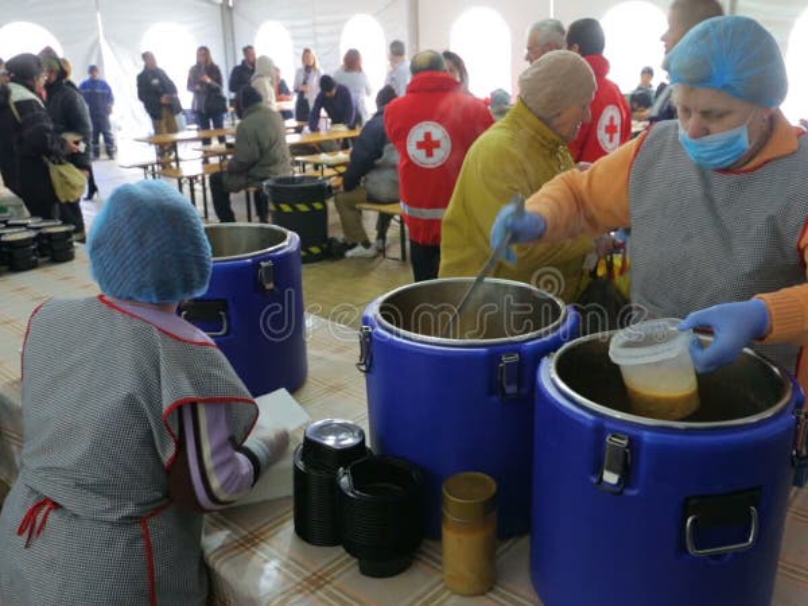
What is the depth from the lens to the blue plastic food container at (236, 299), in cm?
159.3
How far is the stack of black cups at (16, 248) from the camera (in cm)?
268.9
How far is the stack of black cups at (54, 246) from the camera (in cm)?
279.3
